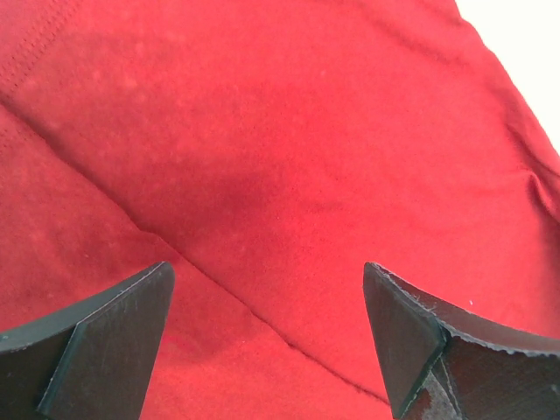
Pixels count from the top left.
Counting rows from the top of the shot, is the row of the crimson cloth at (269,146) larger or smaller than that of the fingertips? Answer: The row number is smaller for the crimson cloth at (269,146).
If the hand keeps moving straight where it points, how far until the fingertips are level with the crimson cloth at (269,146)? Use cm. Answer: Something like 8.4 centimetres.
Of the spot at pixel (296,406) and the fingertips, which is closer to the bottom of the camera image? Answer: The spot at pixel (296,406) is nearer the bottom of the camera image than the fingertips.
